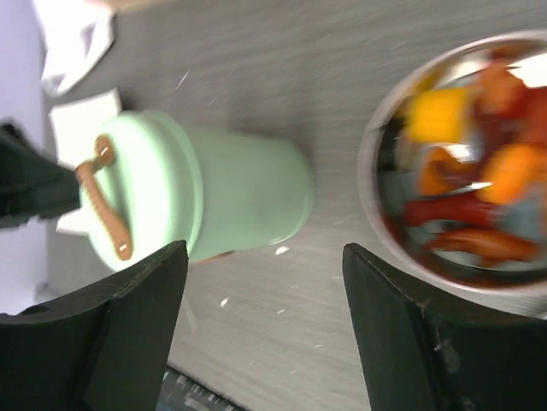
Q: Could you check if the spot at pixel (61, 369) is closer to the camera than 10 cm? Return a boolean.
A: true
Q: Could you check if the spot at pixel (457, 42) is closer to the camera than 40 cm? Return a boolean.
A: true
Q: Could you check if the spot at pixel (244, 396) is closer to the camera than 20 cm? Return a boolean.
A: false
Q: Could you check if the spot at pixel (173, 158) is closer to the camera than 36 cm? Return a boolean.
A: true
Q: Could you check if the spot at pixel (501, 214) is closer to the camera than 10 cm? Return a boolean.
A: false
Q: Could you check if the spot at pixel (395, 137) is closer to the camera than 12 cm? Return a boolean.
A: false
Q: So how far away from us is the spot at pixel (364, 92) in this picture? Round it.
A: 27 cm
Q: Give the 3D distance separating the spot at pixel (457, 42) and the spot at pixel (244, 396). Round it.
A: 40 cm
